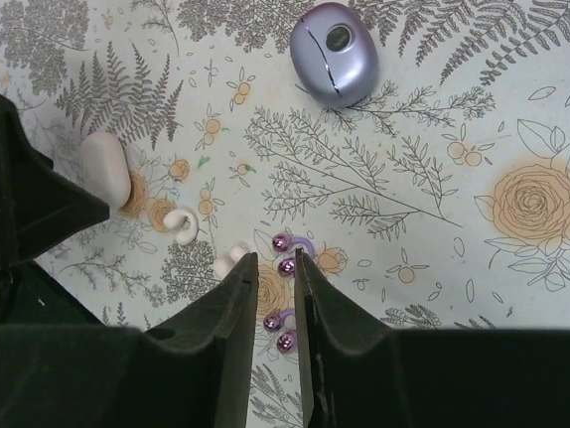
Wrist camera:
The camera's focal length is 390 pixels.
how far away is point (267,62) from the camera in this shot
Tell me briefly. The z-distance from the camera to point (267,62) is 27.4 centimetres.
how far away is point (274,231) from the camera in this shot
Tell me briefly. The z-distance from the camera to point (274,231) is 26.9 centimetres.
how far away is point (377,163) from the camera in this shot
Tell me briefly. The z-distance from the camera to point (377,163) is 24.0 centimetres.
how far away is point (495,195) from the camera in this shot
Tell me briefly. The z-distance from the camera to point (495,195) is 21.2 centimetres.
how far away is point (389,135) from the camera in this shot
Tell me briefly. The z-distance from the camera to point (389,135) is 23.7 centimetres.
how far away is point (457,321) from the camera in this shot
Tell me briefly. The z-distance from the camera to point (457,321) is 22.0 centimetres.
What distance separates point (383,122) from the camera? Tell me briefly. Relative to the camera, point (383,122) sits at a depth of 23.9 centimetres.
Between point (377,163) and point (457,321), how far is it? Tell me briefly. The real-world distance between point (457,321) and point (377,163) is approximately 10.2 centimetres.
